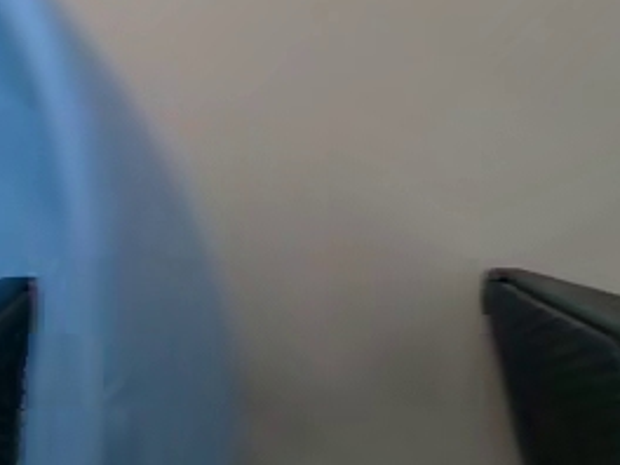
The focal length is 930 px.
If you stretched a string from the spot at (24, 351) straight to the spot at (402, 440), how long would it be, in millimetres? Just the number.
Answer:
42
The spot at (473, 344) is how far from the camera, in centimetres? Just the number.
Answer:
10.2
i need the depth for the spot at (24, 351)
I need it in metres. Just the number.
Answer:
0.080
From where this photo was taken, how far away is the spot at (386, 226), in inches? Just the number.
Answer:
4.2
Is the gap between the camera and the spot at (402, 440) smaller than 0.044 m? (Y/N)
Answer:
N
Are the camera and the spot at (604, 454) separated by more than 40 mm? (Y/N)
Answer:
Y
